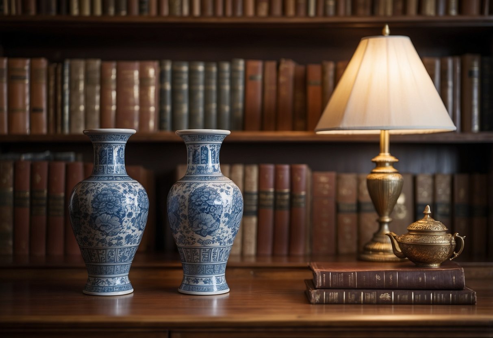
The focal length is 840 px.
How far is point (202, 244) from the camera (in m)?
1.49
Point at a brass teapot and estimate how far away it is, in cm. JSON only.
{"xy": [426, 243], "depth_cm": 148.1}
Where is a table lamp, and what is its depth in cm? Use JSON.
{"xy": [386, 111], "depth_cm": 156.9}
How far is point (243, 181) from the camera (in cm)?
179.1
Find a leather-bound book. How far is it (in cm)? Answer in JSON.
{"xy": [21, 206], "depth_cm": 177.7}
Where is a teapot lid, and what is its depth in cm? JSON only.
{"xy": [427, 223], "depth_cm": 150.3}
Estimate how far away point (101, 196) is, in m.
1.47
